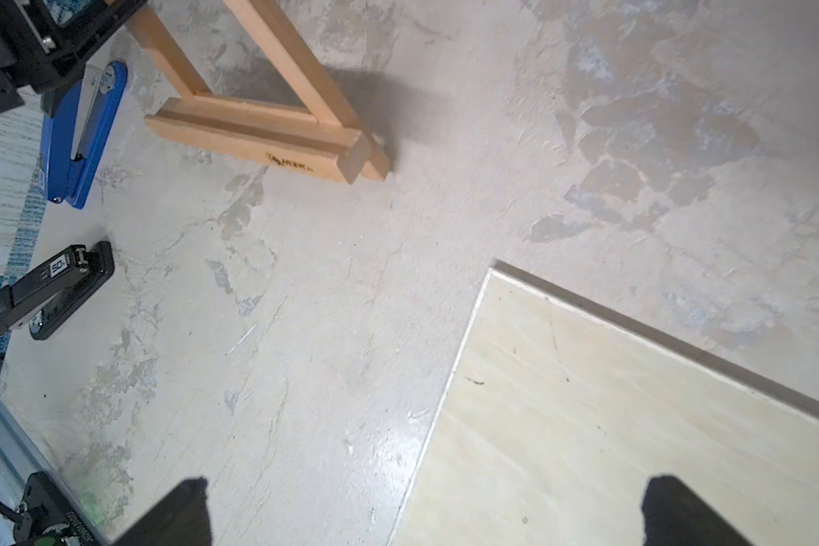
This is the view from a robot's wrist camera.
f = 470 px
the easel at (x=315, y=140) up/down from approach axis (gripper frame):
1.3 cm up
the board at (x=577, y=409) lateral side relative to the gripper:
right
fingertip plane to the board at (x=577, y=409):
12.2 cm
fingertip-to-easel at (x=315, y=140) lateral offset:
6.8 cm to the left
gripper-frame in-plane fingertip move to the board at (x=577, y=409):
7.6 cm to the right, 9.5 cm down
